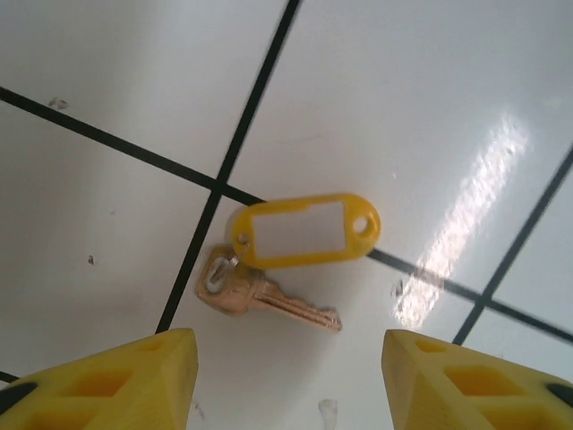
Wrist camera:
Moving the brass key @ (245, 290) horizontally to reach the yellow tag: right or left?
=> right
Is the width of the yellow tag shorter than 5 cm? Reply YES or NO.
=> YES
